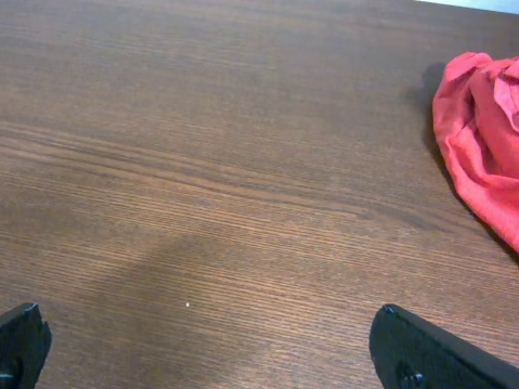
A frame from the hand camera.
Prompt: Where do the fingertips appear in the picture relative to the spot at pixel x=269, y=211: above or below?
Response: below

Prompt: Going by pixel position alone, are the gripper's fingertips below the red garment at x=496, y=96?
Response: yes

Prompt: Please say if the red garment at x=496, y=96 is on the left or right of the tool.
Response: right

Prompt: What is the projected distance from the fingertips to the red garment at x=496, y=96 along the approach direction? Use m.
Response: 0.206

